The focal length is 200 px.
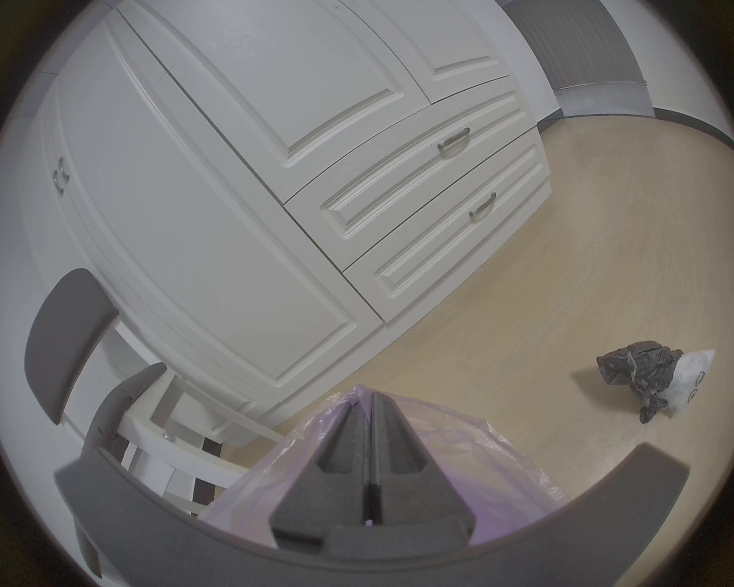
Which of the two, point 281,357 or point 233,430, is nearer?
point 281,357

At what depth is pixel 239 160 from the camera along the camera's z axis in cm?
27.9

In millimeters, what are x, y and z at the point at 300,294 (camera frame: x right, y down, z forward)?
(-143, 0, 415)

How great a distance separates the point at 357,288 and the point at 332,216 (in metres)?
0.164

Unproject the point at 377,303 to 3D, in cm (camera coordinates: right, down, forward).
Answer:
(2.6, 2.2, 47.6)

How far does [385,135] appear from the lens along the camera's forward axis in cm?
32.7

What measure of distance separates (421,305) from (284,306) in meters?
0.353

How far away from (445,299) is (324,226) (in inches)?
15.15

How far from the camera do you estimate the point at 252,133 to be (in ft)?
0.874

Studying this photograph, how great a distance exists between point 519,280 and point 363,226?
40.7 cm

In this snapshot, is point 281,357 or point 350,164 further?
point 281,357

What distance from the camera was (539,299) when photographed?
14.03 inches

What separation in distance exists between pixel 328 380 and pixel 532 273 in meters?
0.627

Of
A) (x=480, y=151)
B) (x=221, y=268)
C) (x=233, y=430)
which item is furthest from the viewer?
(x=233, y=430)

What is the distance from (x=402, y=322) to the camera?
0.535 m

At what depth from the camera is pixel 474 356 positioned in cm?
38.0

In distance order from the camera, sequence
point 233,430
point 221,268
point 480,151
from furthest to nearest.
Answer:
point 233,430 → point 480,151 → point 221,268

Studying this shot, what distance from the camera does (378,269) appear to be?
1.450ft

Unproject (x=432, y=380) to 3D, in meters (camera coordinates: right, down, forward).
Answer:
(0.146, 0.190, 0.405)

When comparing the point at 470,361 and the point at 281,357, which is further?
the point at 281,357

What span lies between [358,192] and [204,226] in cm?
31.2

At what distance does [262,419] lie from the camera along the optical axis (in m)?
0.540

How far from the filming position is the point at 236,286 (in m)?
0.369
